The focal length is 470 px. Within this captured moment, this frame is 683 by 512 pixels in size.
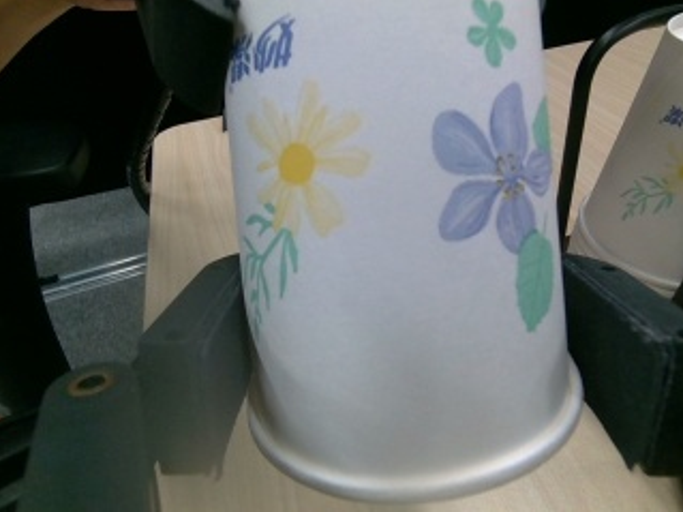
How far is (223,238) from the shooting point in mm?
306

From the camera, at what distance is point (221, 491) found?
18.5cm

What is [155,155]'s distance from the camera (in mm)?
407

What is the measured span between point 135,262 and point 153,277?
1172 mm

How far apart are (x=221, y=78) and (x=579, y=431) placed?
0.19 m

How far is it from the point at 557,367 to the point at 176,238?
286 mm

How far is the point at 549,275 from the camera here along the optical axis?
6.2cm

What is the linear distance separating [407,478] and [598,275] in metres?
0.05

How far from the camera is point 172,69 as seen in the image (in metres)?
0.08

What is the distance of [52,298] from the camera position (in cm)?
128.8

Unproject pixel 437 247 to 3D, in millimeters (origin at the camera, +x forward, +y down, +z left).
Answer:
(55, -1, -12)

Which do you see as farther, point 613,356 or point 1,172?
point 1,172

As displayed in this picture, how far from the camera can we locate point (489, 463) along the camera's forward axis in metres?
0.06

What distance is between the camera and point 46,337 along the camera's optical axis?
0.42 meters

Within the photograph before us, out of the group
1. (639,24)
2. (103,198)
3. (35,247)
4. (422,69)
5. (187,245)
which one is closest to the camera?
(422,69)

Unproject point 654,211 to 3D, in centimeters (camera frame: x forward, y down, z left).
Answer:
(15.8, -1.6, -11.1)

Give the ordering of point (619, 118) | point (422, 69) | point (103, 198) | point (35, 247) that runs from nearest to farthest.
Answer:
point (422, 69) → point (619, 118) → point (35, 247) → point (103, 198)

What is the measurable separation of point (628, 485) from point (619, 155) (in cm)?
12.4

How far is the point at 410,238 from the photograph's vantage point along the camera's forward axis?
0.06 metres

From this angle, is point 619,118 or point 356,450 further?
point 619,118

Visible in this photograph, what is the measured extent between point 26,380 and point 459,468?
0.47 meters

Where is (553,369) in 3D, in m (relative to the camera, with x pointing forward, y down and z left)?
(0.064, 0.016, -0.030)

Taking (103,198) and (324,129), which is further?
(103,198)
